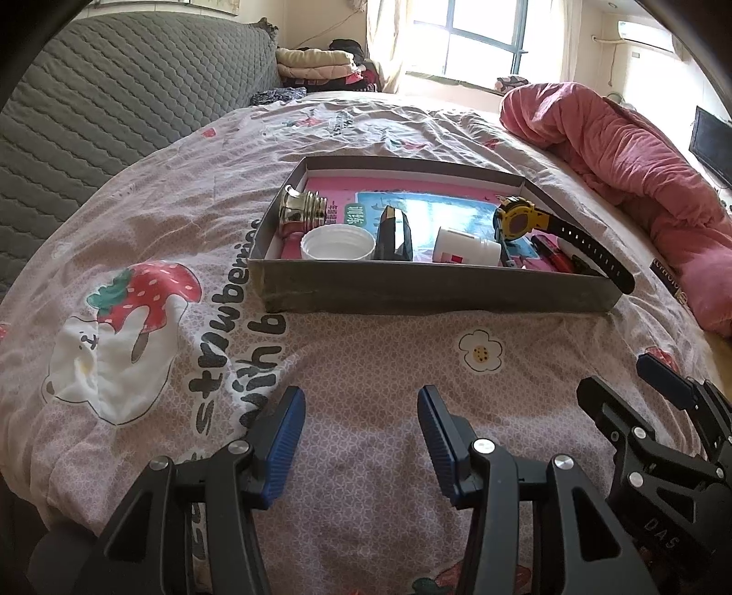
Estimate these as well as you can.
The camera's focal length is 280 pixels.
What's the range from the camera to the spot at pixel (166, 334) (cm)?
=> 13.8 centimeters
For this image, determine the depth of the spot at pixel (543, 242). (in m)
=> 0.222 meters
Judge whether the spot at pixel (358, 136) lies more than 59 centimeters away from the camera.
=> no
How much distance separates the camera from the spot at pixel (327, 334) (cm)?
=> 16.2 centimeters
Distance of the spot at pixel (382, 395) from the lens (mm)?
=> 141 millimeters
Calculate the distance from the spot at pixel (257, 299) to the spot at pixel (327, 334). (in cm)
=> 5.6 centimeters
